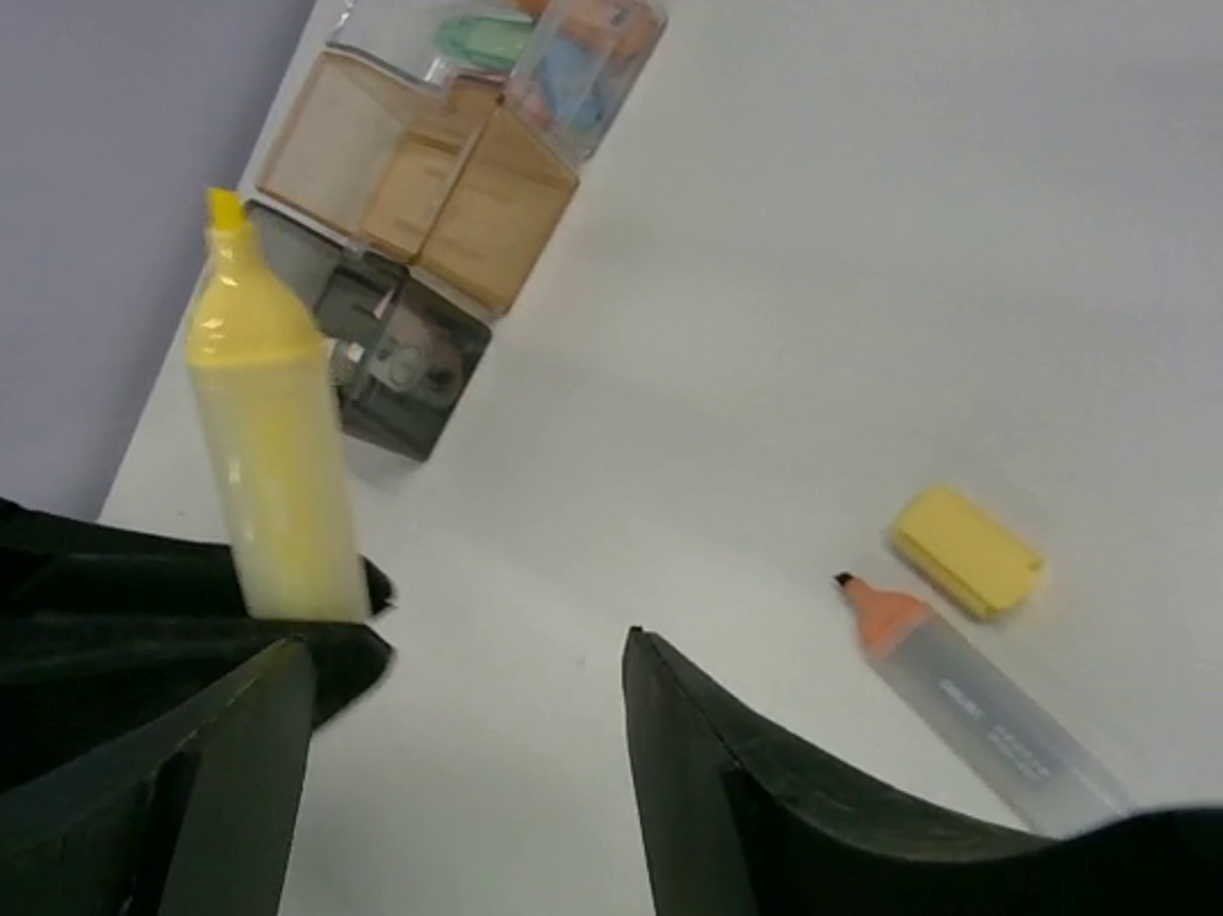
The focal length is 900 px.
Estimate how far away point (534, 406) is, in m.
0.403
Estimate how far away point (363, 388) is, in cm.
39.0
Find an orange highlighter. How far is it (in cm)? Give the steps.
Position in the image: (978, 709)
Edge pixels: (941, 737), (1002, 675)
Span in pixels = √((1002 − 941)² + (737 − 675)²) = 87 px
True span ≈ 2.5 cm
Distance from the camera = focal length × true span / span in pixels = 900 × 2.5 / 87 = 25.9 cm
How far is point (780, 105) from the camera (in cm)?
35.7
